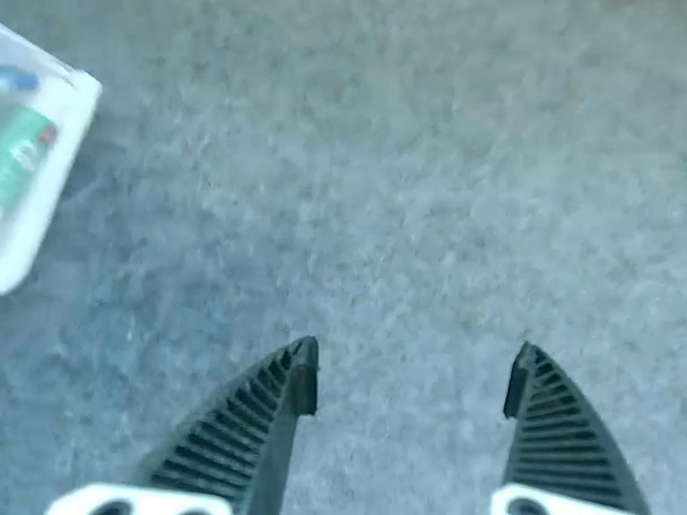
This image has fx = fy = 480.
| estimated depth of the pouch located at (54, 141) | 23.5 cm |
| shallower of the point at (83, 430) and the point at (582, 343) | the point at (83, 430) |
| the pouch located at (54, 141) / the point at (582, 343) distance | 27.1 cm |
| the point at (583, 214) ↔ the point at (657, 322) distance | 6.4 cm |
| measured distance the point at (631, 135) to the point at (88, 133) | 29.4 cm |
